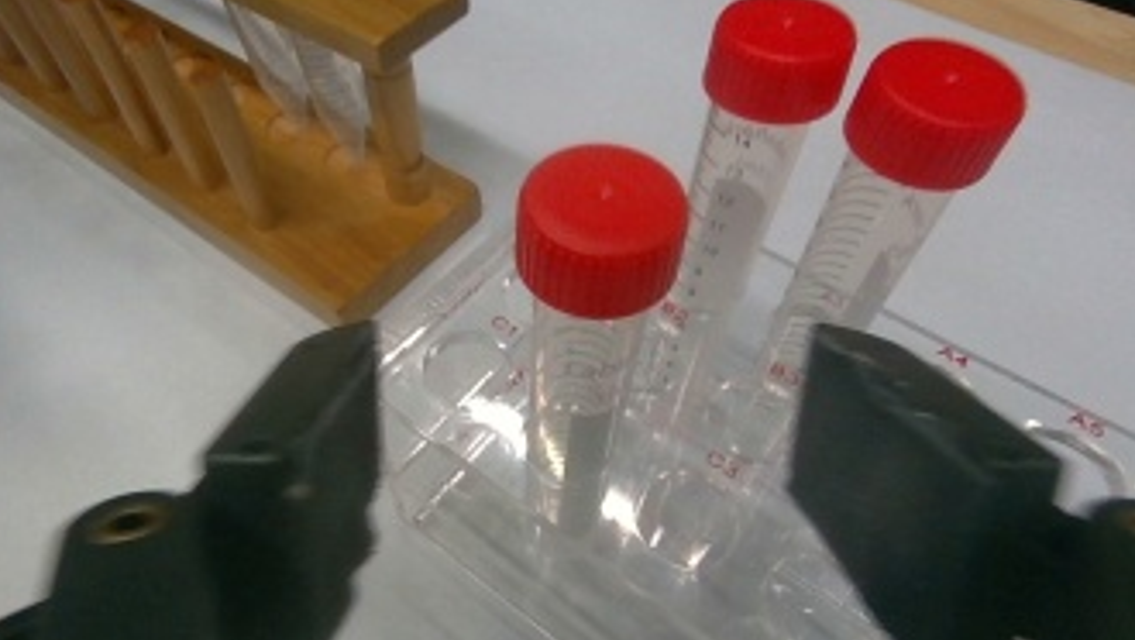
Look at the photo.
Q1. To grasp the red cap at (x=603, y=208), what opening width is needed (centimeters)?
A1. 1.9 cm

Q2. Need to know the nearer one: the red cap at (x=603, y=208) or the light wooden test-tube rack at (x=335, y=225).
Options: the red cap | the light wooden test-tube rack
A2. the red cap

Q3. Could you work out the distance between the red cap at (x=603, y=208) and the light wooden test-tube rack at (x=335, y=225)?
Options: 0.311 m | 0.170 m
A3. 0.170 m

